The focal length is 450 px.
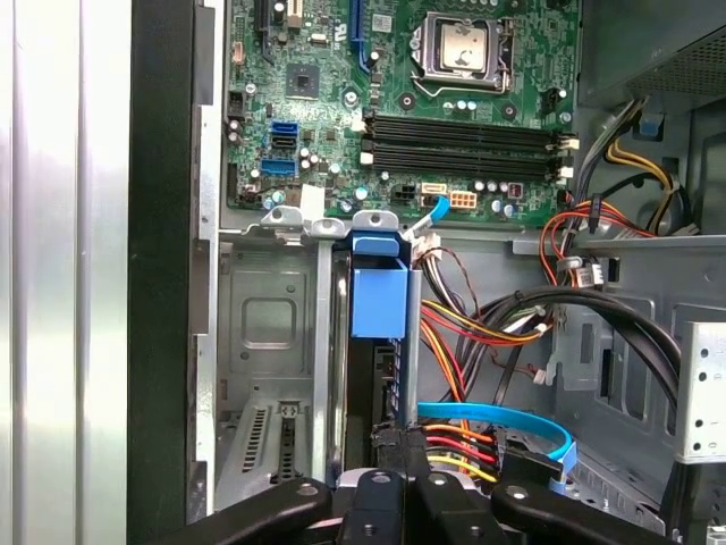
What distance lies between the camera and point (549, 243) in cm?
32.2

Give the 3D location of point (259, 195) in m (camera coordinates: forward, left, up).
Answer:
(0.292, 0.067, 0.053)

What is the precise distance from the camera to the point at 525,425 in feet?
0.66

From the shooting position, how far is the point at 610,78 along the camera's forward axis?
30.6 cm

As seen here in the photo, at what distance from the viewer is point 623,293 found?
0.28 m

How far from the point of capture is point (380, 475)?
12.1 cm

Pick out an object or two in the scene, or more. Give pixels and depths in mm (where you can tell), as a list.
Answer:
- disk [379, 298]: 173 mm
- blue data cable [499, 418]

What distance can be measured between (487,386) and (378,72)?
24.4 cm

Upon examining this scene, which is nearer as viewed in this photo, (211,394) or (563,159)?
(211,394)

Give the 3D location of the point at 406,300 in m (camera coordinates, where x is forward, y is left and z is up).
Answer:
(0.185, -0.018, -0.009)

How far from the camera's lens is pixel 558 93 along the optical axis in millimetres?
317

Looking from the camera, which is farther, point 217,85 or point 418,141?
point 418,141

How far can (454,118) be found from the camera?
1.039ft

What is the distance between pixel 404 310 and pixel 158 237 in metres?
0.09

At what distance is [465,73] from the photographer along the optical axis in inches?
12.27

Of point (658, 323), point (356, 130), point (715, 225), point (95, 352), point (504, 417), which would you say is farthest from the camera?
point (715, 225)

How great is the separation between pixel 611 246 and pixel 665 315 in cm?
5.5
